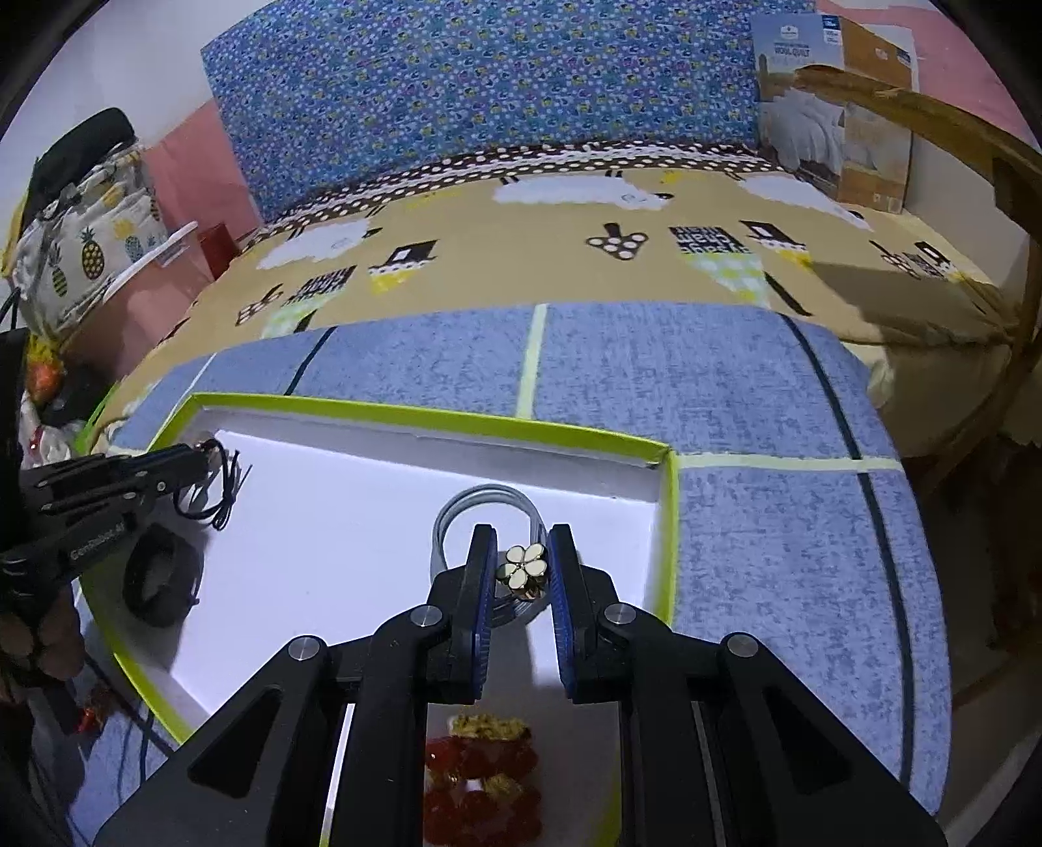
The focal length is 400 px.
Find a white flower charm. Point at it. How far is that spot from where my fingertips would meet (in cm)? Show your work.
Where the fingertips would meet: at (521, 548), depth ≈ 12.9 cm
White flower charm: at (522, 571), depth ≈ 11.3 cm
Ahead = object depth − fingertip depth = 11.3 − 12.9 = -1.6 cm
Right of the fingertips ≈ 0.0 cm
Down from the fingertips ≈ 0.3 cm
Total distance = √(ahead² + right² + down²) = √((-1.6)² + 0.0² + 0.3²) = 1.6 cm
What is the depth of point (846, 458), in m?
0.134
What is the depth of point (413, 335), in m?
0.238
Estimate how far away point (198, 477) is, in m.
0.175
